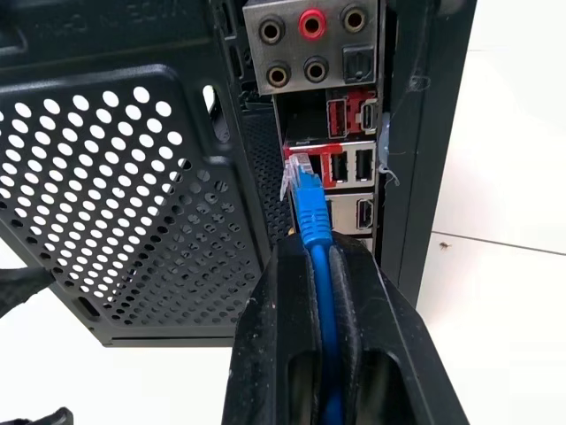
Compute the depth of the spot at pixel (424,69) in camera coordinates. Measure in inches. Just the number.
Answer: 4.0
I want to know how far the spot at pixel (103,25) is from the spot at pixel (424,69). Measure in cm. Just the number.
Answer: 9.3
